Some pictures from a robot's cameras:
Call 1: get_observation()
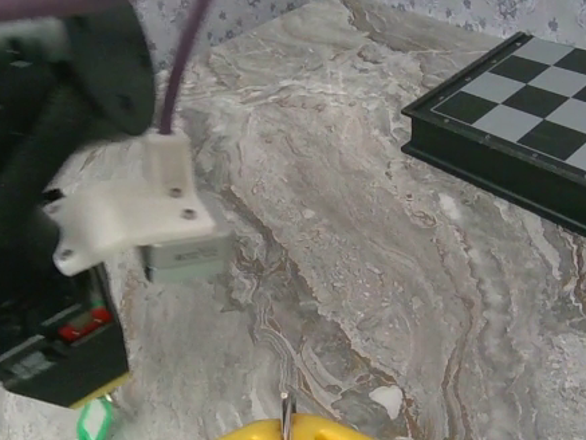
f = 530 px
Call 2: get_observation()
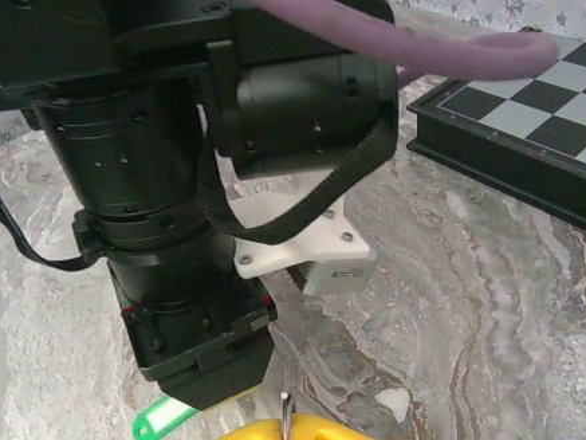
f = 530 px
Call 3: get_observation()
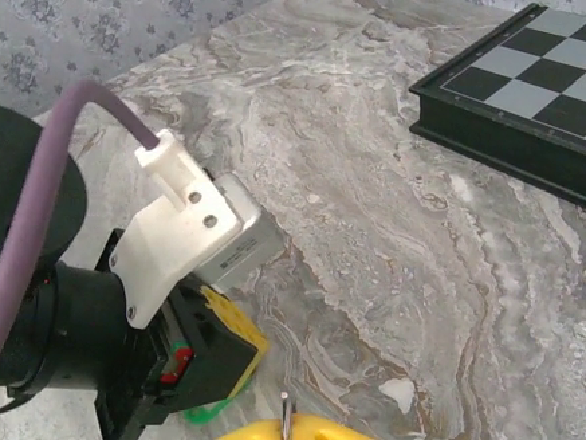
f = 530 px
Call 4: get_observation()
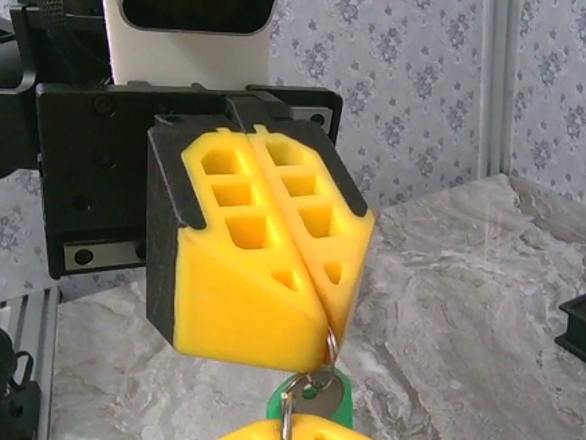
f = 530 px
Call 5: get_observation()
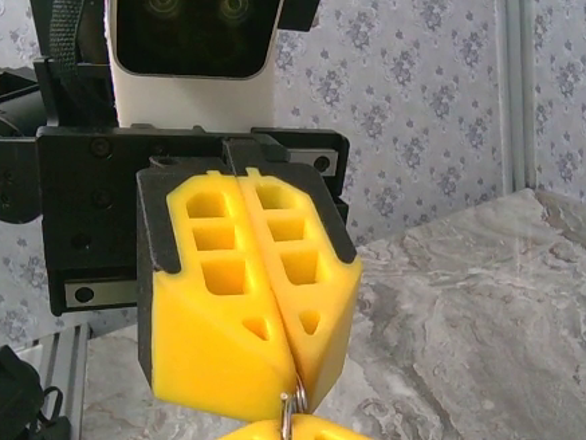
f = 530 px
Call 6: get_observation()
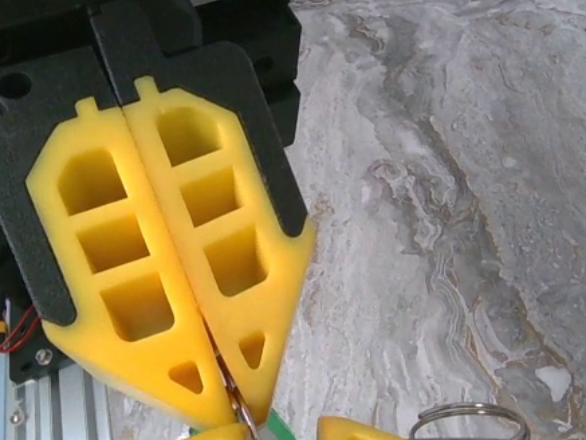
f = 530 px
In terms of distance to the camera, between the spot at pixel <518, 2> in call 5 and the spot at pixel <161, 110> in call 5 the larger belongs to the spot at pixel <518, 2> in call 5.
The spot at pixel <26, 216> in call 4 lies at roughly 68.0 cm from the camera.
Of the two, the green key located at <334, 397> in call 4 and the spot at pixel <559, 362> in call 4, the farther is the spot at pixel <559, 362> in call 4.
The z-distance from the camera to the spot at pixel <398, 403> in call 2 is 30.3 cm.
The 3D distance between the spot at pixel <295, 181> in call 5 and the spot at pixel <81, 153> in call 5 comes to 6.1 cm.
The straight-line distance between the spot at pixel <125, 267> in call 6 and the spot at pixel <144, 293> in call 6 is 0.6 cm.
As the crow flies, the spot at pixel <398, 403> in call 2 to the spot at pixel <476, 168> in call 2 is 21.6 cm.
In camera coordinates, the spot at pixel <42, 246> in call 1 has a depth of 21.0 cm.
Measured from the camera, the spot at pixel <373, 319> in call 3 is 33.3 cm away.
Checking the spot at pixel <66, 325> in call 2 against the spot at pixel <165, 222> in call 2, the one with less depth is the spot at pixel <165, 222> in call 2.
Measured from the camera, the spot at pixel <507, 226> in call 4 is 70.9 cm away.
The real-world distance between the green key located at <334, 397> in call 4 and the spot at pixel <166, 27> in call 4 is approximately 10.8 cm.
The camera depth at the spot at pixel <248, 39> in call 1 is 72.3 cm.
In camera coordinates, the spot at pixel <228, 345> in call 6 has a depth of 9.1 cm.
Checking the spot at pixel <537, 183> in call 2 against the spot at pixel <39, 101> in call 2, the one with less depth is the spot at pixel <39, 101> in call 2.
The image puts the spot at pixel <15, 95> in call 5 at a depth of 26.0 cm.
